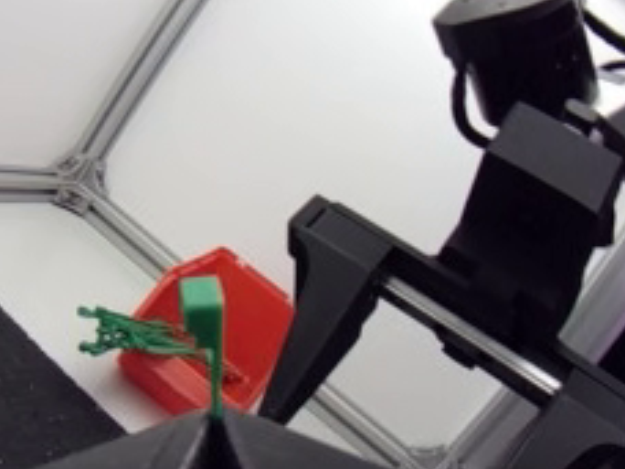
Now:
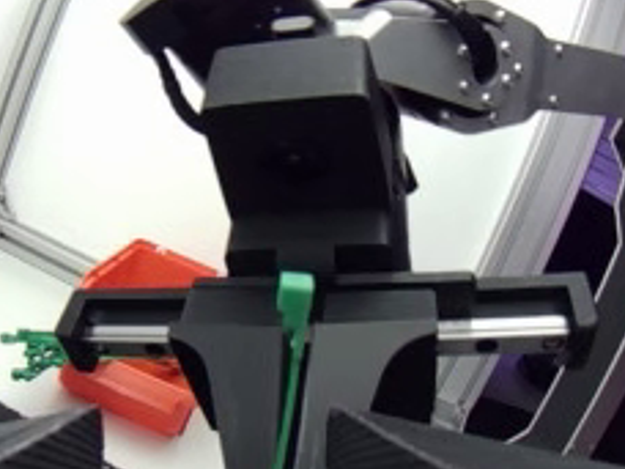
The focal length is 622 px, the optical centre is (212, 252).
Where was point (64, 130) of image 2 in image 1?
[175, 125]
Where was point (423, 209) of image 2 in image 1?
hidden
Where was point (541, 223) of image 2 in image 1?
[599, 325]
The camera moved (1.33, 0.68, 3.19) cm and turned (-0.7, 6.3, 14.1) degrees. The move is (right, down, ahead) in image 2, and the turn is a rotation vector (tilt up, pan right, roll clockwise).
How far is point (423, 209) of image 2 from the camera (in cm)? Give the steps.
Match in image 1: hidden, so can't triangulate
Depth ≈ 78.5 cm
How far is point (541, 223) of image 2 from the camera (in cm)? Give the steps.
Match in image 1: (599, 325)
Lens distortion: too large to triangulate
Depth ≈ 70.6 cm
